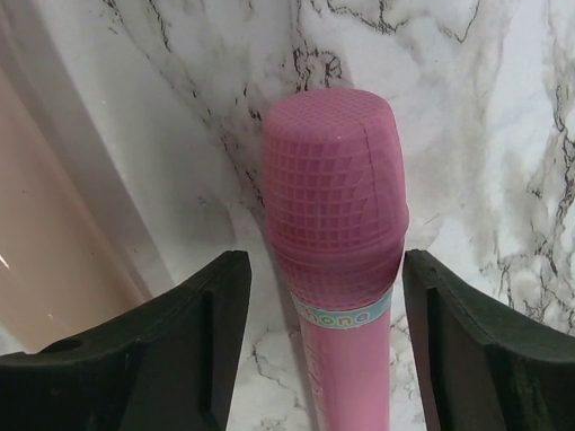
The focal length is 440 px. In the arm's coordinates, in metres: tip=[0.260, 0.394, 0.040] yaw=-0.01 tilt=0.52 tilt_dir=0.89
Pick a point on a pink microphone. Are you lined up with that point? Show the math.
Pink microphone: pixel (337, 216)
Spot straight below the gripper: (326, 259)
Offset right in the image ≈ -0.002 m
Offset up in the image ≈ 0.027 m
Image right, in the arm's axes = (cos(yaw), sin(yaw)) = (cos(-0.01), sin(-0.01)) = (1.000, -0.010)
Image up, in the arm's axes = (-sin(yaw), cos(yaw)) = (0.010, 1.000)
Move = offset right × image right + offset up × image up = -0.002 × (1.000, -0.010) + 0.027 × (0.010, 1.000) = (-0.002, 0.027) m
Target = tip + move = (0.260, 0.394) + (-0.002, 0.027) = (0.258, 0.421) m
Distance to move = √((-0.002)² + 0.027²) = 0.027 m
Lined up (within 0.02 m)? 0.027 ≥ 0.02, so no
